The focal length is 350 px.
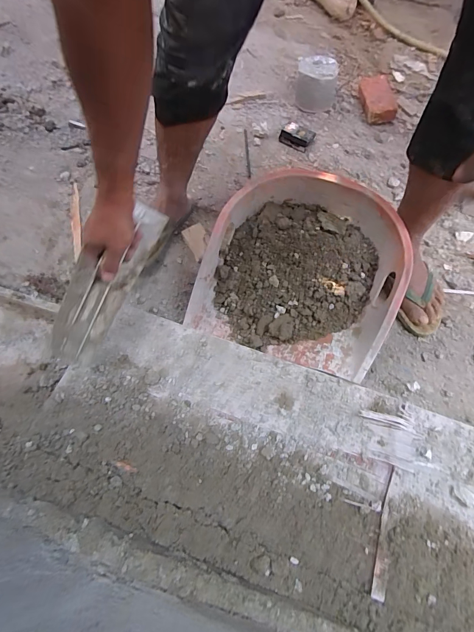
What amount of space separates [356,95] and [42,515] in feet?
4.32

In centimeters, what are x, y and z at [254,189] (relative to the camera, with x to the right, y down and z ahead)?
(4.0, -28.2, 77.3)

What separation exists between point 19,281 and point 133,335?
32.6cm

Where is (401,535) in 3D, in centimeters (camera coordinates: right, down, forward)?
(25.5, 34.2, 53.9)

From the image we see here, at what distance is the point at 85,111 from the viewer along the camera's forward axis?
0.40m

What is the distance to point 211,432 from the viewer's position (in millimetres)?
619

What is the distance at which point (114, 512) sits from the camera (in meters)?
0.56

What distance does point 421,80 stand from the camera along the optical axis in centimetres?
111.8

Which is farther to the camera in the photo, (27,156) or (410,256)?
(27,156)

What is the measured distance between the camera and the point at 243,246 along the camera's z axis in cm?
78.1

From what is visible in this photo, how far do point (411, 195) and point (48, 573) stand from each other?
840 millimetres

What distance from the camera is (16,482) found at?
1.850ft

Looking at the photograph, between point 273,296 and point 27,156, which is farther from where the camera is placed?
point 27,156

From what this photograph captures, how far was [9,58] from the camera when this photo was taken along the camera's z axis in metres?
1.14

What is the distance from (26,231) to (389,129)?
3.454 ft

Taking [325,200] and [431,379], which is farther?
[325,200]

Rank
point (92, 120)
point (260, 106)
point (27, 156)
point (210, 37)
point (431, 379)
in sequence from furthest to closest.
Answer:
point (260, 106) → point (27, 156) → point (431, 379) → point (210, 37) → point (92, 120)

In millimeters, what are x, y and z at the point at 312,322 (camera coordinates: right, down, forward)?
(159, 14, 731)

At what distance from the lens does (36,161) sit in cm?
95.4

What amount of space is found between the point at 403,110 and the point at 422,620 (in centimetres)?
123.5

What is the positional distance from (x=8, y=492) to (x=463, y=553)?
0.71 meters

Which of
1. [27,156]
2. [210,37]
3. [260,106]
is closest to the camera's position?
[210,37]

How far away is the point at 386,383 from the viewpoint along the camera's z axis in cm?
70.1
